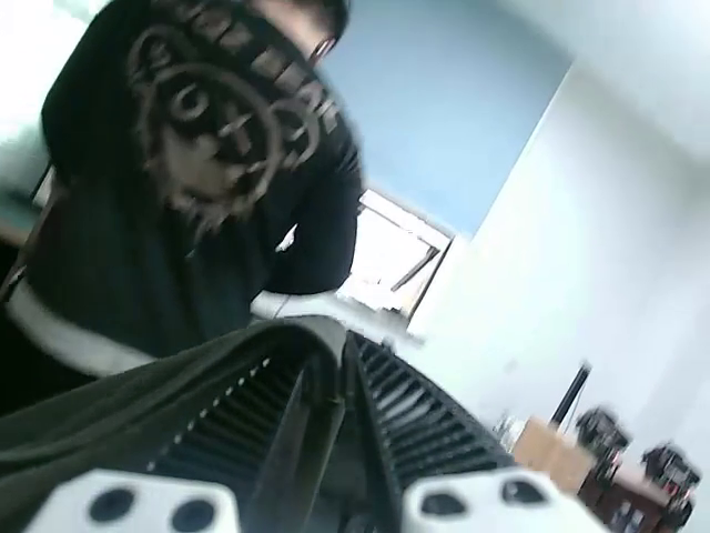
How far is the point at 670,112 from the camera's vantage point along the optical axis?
3.01m

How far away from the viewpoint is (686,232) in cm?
327.6

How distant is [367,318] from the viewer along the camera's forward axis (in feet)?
9.41

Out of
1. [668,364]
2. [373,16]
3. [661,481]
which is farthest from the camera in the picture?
[668,364]

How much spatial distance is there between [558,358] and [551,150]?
1294mm

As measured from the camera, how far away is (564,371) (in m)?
3.21

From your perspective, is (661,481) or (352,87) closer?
(661,481)

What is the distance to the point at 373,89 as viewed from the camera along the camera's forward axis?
8.947ft

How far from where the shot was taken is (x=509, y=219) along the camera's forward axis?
9.870ft

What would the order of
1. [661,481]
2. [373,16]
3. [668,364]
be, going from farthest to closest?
[668,364], [373,16], [661,481]

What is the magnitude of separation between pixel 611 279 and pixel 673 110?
1067 millimetres

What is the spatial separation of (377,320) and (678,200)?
211.5 cm

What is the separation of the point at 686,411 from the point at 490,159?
2.18 metres

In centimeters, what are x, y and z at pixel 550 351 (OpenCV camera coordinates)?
(116.3, 53.4, 317.2)

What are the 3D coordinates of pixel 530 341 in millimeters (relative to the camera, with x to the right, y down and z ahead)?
(1023, 465, 3129)

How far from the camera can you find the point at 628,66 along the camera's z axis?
2851 millimetres

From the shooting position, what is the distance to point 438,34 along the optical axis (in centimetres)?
276.4

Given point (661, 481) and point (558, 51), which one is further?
point (558, 51)

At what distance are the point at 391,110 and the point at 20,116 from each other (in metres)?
1.79

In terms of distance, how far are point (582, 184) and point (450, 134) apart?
91.8cm

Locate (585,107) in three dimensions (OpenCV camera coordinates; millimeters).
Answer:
(1313, -961, 3024)

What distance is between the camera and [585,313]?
320.3cm

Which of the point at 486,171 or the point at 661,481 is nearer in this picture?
the point at 661,481
